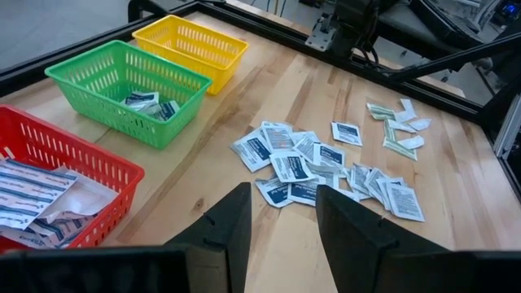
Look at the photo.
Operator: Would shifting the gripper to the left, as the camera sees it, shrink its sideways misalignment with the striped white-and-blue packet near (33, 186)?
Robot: Yes.
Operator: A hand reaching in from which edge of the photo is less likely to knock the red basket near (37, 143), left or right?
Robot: Right.
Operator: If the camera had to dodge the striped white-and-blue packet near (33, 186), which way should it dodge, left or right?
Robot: Right.
